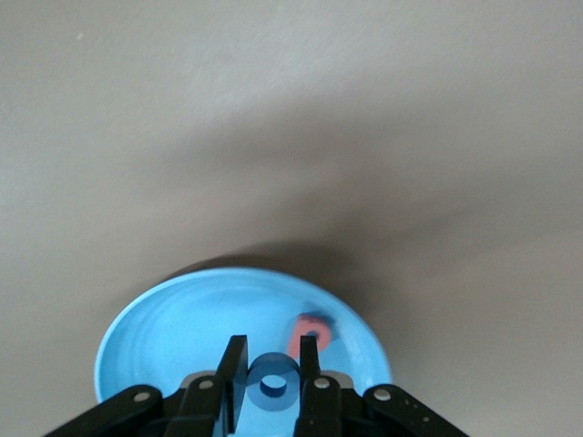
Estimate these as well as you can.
Q1. how far between point column 317, row 188 and point column 117, row 245
Use cm.
A1. 13.3

Q2. Depth of point column 378, row 66 from the viewer? Use cm.
A2. 19.1

Q3. What's the depth to point column 241, row 278? Use cm.
A3. 21.4

